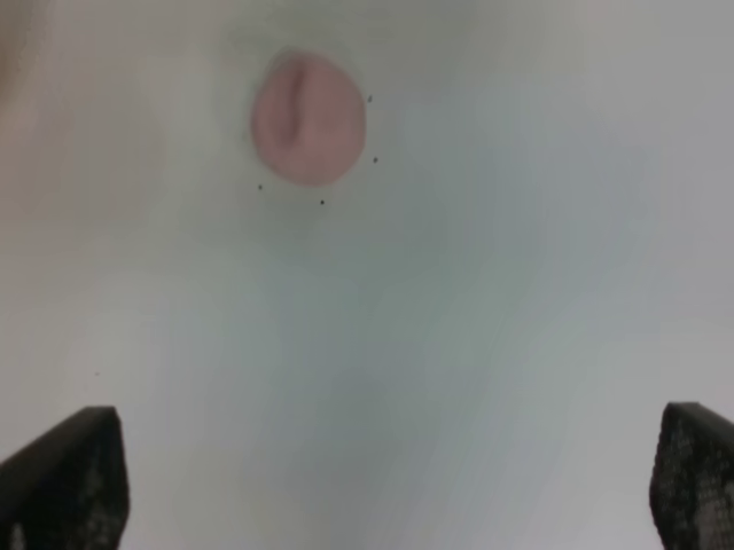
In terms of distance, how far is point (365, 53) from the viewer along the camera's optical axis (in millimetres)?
404

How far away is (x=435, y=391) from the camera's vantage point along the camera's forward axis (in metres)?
0.367

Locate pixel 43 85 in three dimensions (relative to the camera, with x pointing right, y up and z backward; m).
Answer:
(-0.183, 0.107, -0.395)

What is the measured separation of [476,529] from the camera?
13.98 inches

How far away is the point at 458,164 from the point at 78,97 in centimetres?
21.5

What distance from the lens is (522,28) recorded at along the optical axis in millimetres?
410

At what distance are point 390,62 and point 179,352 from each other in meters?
0.201

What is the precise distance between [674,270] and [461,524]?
0.177 m

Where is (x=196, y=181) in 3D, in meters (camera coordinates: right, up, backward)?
(-0.095, 0.052, -0.386)

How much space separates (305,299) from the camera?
37.4 cm

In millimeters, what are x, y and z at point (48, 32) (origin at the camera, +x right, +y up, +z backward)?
(-183, 139, -402)

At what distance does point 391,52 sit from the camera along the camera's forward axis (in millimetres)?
404

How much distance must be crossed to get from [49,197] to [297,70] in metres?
0.152

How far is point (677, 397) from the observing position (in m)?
0.370

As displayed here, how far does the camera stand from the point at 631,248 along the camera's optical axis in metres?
0.384

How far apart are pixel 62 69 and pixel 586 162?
0.299 meters

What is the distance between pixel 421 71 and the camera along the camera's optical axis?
1.319 feet

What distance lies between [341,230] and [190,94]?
11.6cm
